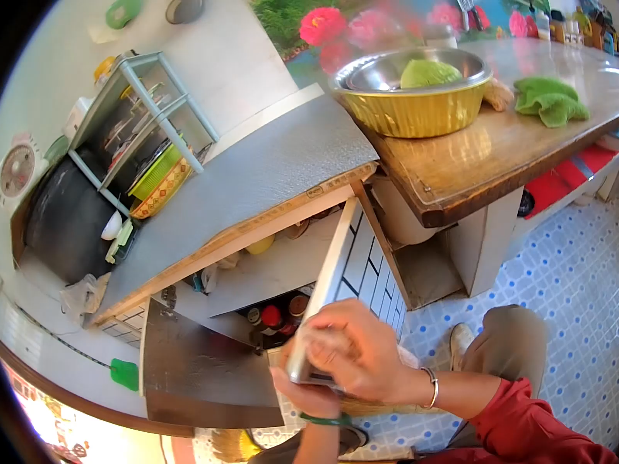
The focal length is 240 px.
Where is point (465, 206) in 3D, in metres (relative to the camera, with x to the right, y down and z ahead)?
(0.169, -0.028, 0.217)

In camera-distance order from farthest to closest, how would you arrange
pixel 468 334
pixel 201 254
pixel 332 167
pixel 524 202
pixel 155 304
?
pixel 468 334 → pixel 155 304 → pixel 524 202 → pixel 201 254 → pixel 332 167

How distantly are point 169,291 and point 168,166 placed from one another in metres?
0.379

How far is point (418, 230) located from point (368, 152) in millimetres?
374

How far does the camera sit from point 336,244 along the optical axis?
34.1 cm

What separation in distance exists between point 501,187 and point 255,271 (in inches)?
28.78

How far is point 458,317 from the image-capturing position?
71.2 cm

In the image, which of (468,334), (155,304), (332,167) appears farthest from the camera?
(468,334)

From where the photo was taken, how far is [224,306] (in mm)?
746

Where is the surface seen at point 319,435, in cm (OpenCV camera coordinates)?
(0.2, 28.4, 24.0)

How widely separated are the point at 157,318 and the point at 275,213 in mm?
501

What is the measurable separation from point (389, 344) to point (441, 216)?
14.5 centimetres

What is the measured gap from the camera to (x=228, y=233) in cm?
35.3

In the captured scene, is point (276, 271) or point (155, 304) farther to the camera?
point (276, 271)

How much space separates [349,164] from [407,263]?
79.2 cm

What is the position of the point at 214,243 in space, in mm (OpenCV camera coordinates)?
(-155, 18, 363)

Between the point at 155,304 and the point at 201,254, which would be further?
the point at 155,304

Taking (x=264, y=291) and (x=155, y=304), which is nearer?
(x=155, y=304)

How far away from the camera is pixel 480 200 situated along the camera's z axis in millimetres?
214

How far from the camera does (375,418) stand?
62.8 centimetres

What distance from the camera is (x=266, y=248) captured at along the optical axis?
805 mm

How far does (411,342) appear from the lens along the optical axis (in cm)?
74.2

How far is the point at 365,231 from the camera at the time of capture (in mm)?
411
